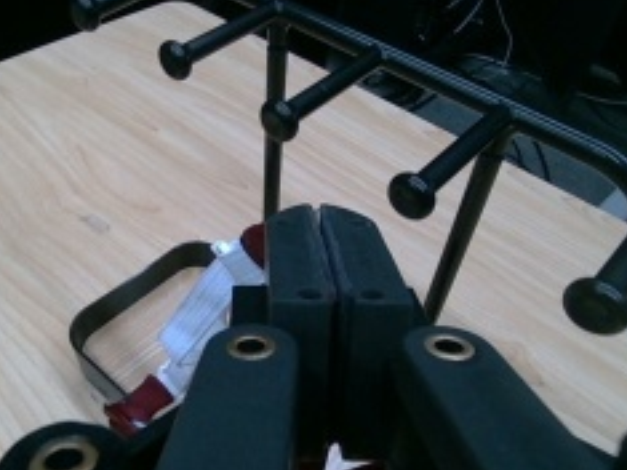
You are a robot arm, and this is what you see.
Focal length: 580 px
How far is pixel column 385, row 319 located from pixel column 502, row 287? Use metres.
0.321 metres
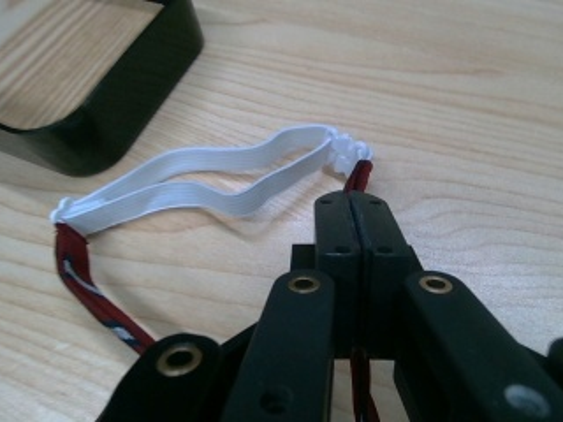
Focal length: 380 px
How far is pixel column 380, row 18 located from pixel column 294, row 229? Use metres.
0.117 metres
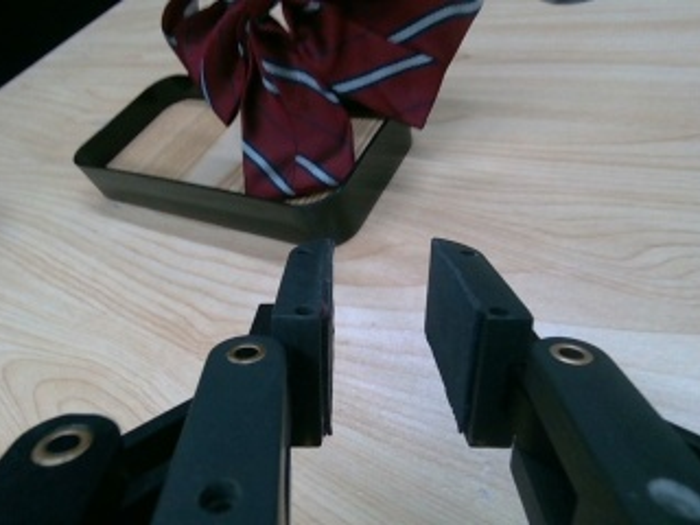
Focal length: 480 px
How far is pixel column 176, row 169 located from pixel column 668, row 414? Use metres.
0.271 metres
